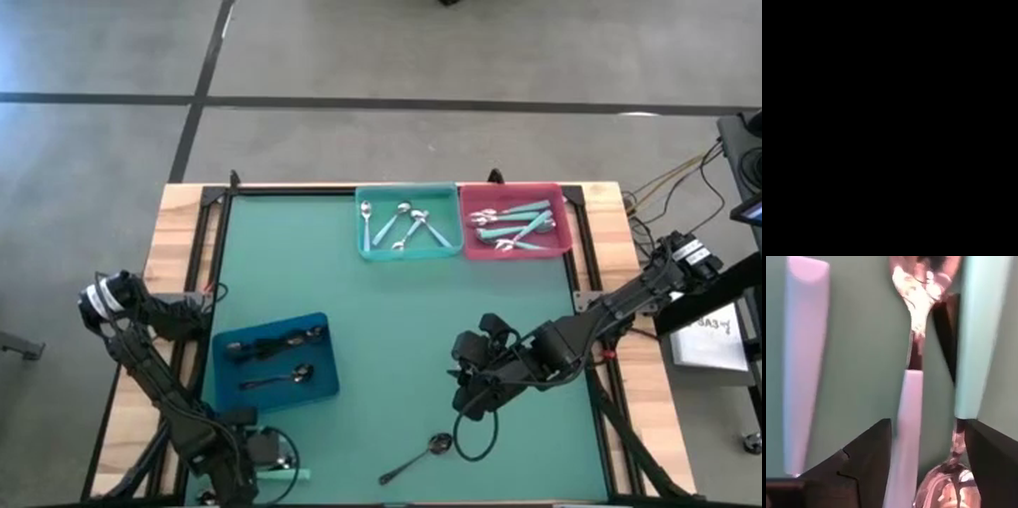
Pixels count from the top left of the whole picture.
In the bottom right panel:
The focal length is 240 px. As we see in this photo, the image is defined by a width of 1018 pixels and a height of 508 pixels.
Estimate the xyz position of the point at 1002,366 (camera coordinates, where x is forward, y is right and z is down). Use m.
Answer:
(0.112, 0.053, -0.007)

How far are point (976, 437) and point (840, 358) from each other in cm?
6.3

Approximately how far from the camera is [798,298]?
0.09 meters

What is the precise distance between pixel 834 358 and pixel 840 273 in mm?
34

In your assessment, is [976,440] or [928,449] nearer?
[976,440]

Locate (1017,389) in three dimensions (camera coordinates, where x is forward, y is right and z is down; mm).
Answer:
(118, 64, 4)

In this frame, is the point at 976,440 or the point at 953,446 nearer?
the point at 976,440

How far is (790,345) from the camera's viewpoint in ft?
0.31

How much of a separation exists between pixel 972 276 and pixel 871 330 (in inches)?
1.78

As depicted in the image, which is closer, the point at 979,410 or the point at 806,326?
the point at 806,326

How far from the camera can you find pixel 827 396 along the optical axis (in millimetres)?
107

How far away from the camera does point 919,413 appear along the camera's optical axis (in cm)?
10.5

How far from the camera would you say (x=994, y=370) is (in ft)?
0.37

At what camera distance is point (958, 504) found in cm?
11.5

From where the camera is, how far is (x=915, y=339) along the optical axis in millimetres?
101

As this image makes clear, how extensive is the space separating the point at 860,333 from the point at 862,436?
43 millimetres

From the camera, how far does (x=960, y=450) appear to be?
4.45 inches

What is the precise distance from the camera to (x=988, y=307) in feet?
0.31

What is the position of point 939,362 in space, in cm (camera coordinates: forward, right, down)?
(10.4, 2.1, -0.8)
